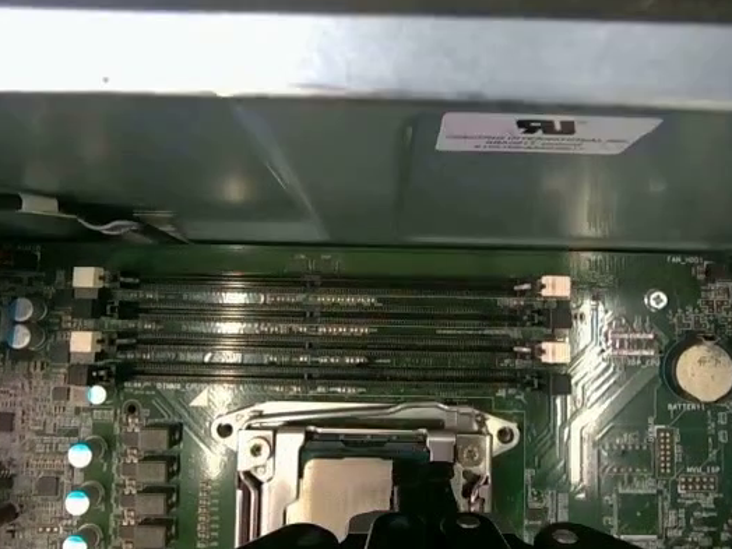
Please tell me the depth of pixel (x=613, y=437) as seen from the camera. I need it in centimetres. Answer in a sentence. The camera is separated from pixel (x=613, y=437) by 18.4 centimetres.
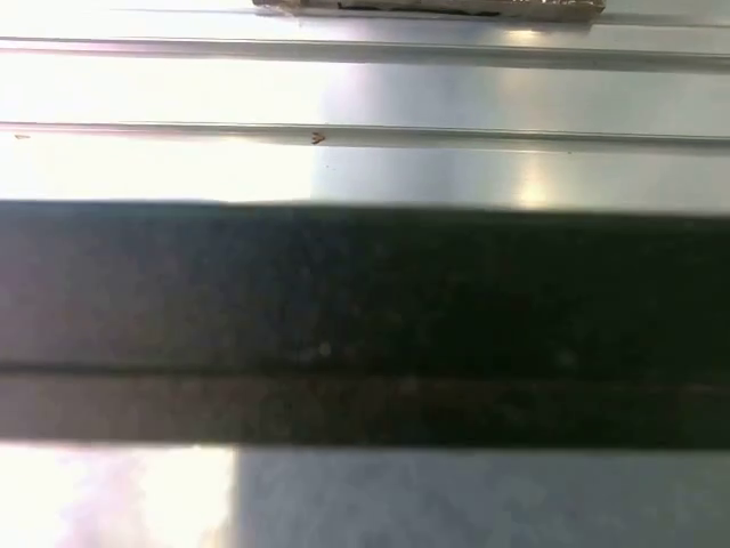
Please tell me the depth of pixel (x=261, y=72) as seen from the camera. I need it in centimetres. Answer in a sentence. The camera is separated from pixel (x=261, y=72) by 20.6 centimetres.
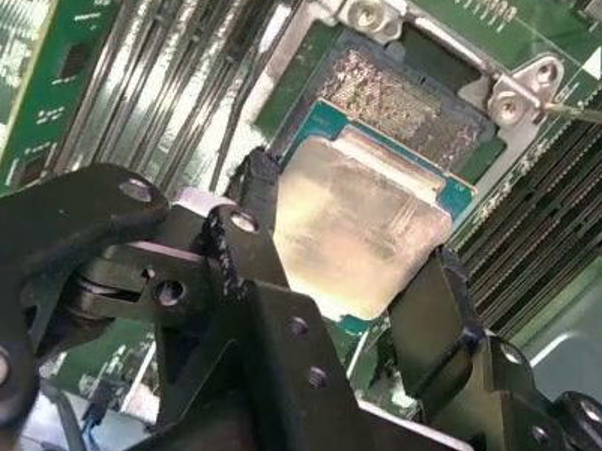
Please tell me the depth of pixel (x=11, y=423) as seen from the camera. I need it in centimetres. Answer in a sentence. The camera is separated from pixel (x=11, y=423) by 5.8 centimetres.
